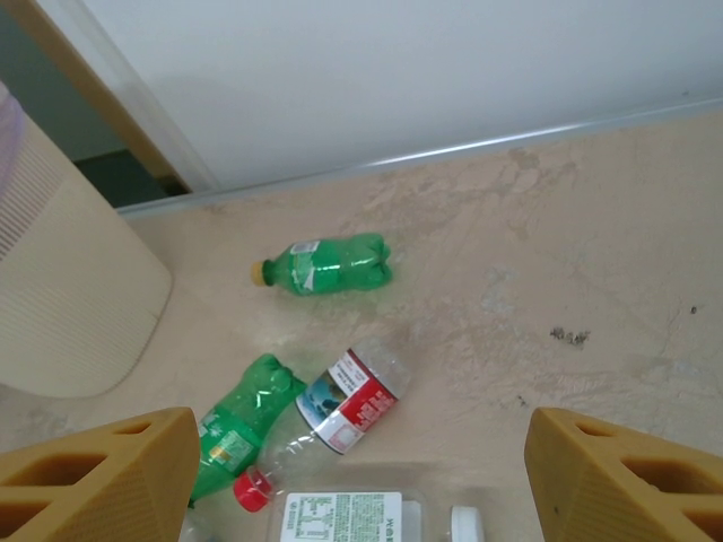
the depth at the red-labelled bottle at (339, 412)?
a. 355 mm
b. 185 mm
a

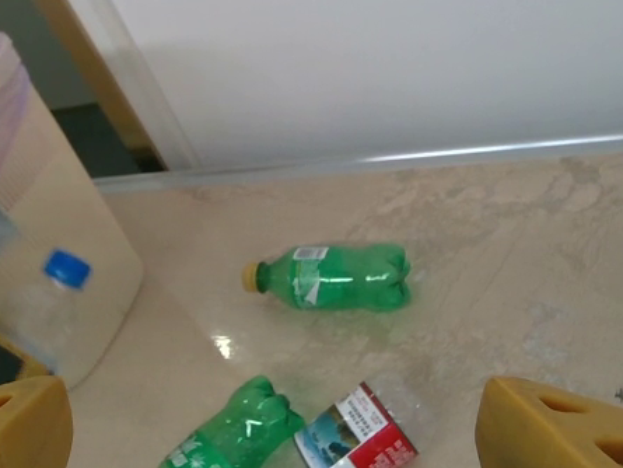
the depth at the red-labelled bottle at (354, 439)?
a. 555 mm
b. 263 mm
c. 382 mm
c

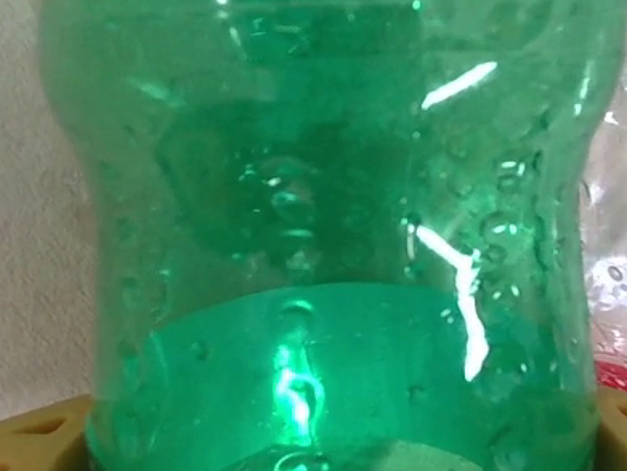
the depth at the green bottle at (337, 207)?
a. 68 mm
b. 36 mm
a

